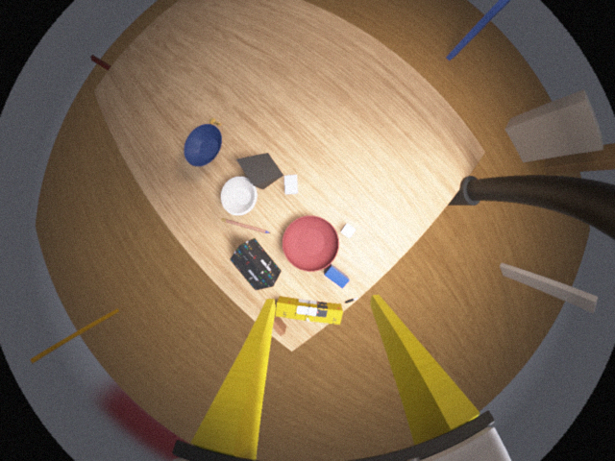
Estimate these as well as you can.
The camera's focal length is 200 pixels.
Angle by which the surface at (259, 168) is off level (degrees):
54
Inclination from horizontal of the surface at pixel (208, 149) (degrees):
0
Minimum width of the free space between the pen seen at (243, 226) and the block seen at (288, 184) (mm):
100
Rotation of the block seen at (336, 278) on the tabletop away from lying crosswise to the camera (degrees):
38
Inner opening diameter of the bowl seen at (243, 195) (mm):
82
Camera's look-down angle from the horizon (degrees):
84
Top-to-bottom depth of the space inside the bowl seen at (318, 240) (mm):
30
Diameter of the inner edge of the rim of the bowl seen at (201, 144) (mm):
116
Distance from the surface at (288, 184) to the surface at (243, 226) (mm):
153
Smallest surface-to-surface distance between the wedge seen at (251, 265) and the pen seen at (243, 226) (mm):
19
